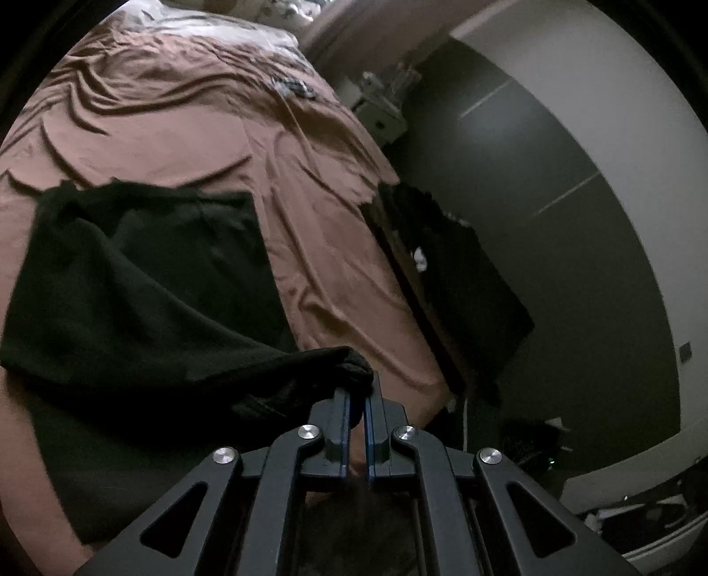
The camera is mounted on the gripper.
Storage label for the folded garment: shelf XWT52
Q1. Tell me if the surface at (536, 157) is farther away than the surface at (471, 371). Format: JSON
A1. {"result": true}

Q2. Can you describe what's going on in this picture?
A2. A two-fingered gripper is at a bunched-up part of a black piece of cloth lying on a bed in a dim room.

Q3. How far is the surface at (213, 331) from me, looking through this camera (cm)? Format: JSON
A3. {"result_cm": 16.5}

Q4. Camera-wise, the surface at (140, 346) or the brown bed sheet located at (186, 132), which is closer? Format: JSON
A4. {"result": "surface at (140, 346)"}

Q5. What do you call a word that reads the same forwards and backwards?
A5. A palindrome

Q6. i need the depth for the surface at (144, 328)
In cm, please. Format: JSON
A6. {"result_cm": 13.2}

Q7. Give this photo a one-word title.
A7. Bedroom

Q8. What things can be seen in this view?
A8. There is a bed with a brownish-pink sheet, black cloth, a gripper, a small bedside cabinet, dark items beside the bed and a dark wall panel.

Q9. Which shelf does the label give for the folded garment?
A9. The label gives shelf XWT52 for the folded garment.

